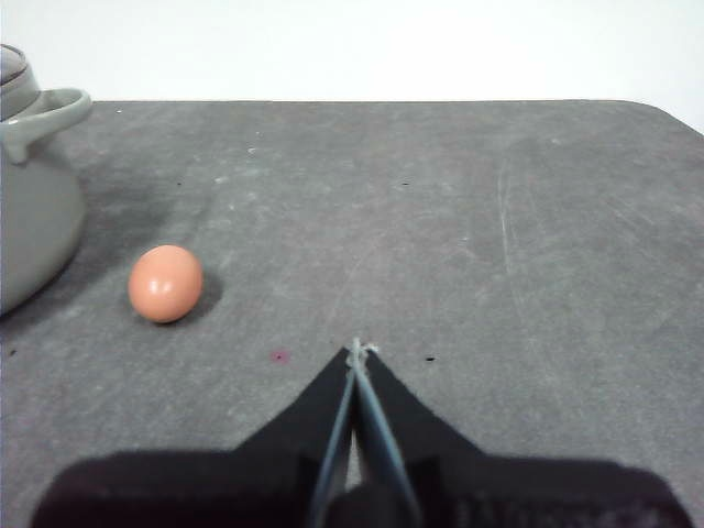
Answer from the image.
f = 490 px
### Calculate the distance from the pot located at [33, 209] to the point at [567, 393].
32.9 centimetres

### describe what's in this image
A gripper is over a scuffed dark grey tabletop, with a brownish-orange egg-shaped object and part of a grey pot with a handle on the left, against a white background.

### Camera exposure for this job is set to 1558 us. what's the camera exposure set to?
The exposure is set to 1558 us.

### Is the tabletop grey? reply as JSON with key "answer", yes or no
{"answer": "yes"}

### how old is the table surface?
Can't tell the table's age from a photo.

